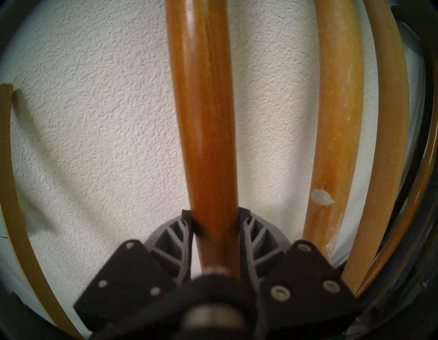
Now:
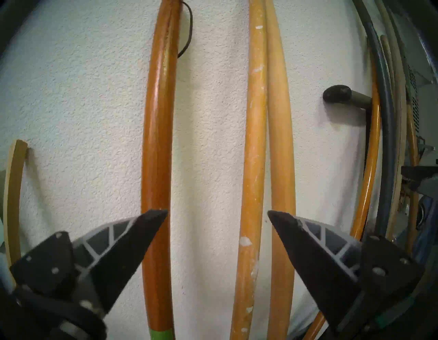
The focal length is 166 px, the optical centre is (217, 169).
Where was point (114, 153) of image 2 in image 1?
[137, 61]
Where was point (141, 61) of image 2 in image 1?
out of view
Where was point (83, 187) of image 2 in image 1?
[100, 125]
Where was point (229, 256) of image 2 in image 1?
[292, 197]
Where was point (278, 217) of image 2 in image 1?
on the gripper
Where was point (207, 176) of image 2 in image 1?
[278, 92]
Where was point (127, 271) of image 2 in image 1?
on the gripper
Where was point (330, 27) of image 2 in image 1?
out of view
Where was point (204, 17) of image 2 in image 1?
out of view
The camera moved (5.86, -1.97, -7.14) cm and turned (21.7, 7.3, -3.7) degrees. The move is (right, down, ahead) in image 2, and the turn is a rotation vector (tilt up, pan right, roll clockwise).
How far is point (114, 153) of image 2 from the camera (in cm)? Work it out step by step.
Match in image 1: (137, 61)
Lens distortion: too large to triangulate
Depth by eye ≈ 20.6 cm
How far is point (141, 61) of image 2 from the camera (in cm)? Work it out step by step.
Match in image 1: out of view, so can't triangulate
Depth by eye ≈ 19.8 cm
